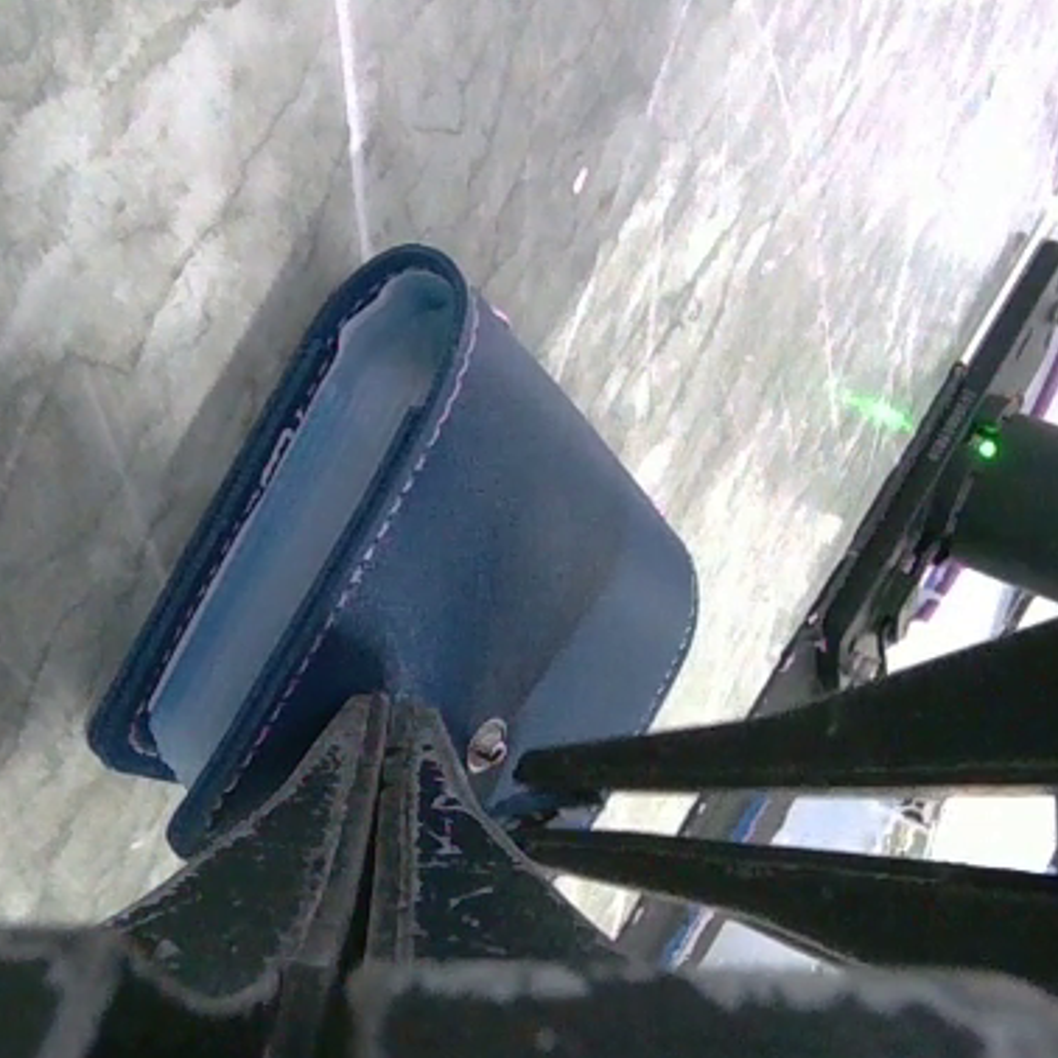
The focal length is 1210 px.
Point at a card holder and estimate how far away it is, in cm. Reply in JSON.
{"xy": [429, 558], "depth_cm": 14.5}
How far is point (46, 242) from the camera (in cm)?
11.3
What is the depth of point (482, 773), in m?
0.17
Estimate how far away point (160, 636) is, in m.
0.14
